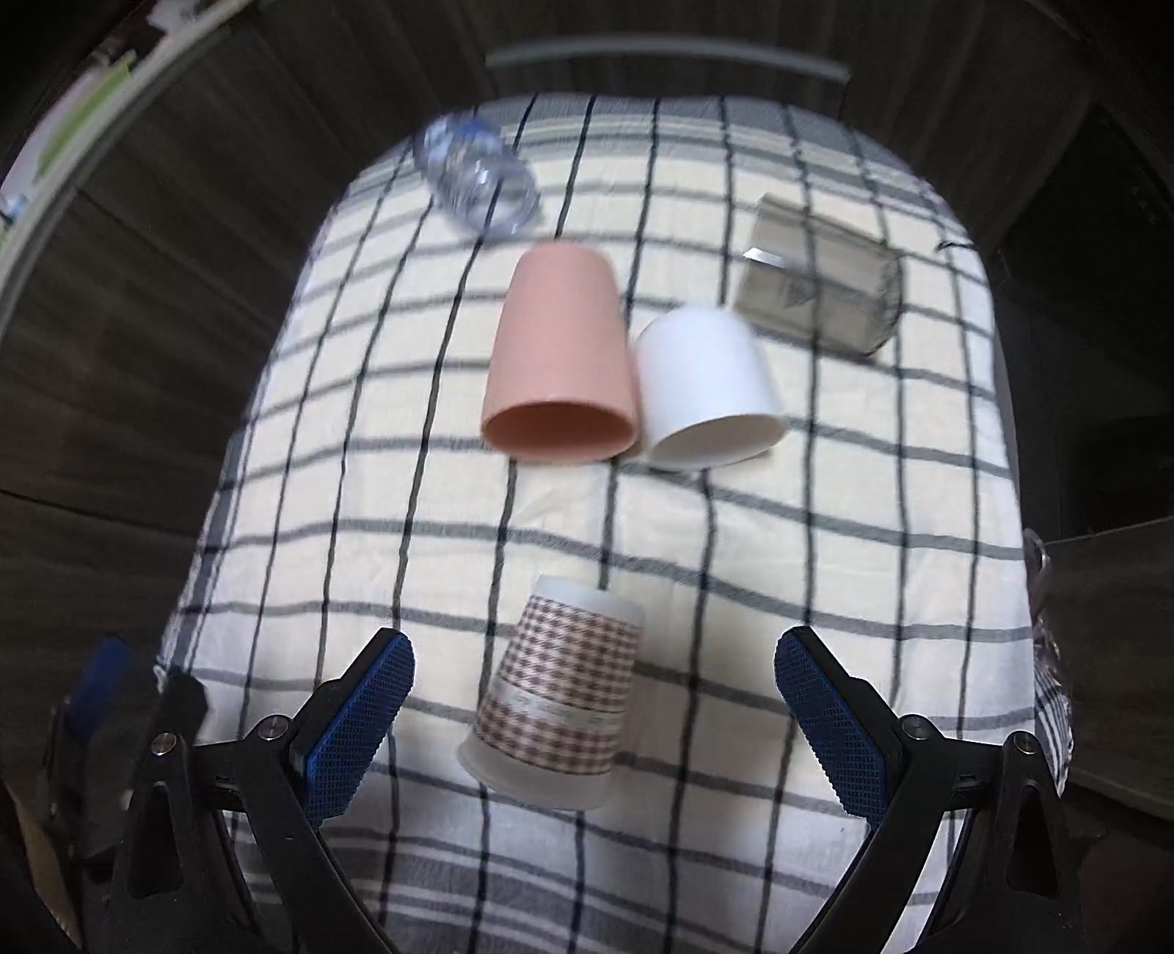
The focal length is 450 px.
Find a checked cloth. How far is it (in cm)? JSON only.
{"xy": [844, 551], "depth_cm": 21.1}
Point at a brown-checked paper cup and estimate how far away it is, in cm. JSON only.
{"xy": [563, 688], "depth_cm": 16.2}
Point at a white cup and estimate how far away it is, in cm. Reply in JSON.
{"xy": [704, 384], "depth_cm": 17.3}
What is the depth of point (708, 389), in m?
0.172
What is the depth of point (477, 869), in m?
0.206
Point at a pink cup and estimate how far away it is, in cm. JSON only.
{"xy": [563, 354], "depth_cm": 17.9}
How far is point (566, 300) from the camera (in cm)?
19.0
